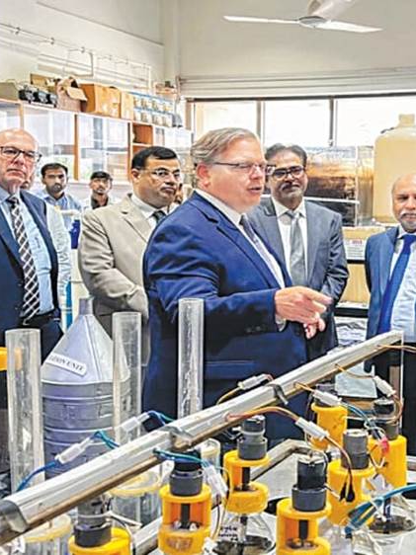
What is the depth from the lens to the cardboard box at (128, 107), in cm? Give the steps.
Edge pixels: (127, 91), (127, 119)
Actual span across the line of sight: about 27.7 cm
Span in the image = 119 - 91 = 28 px
Focal length: about 780 px
Distance from the camera = focal length * actual span / span in the image = 780 * 27.7 / 28 = 771.6 cm
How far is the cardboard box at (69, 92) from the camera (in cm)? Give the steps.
Edge pixels: (71, 76), (71, 110)
Actual span across the line of sight: about 30.1 cm
Span in the image = 110 - 76 = 34 px
Distance from the camera = focal length * actual span / span in the image = 780 * 30.1 / 34 = 690.5 cm
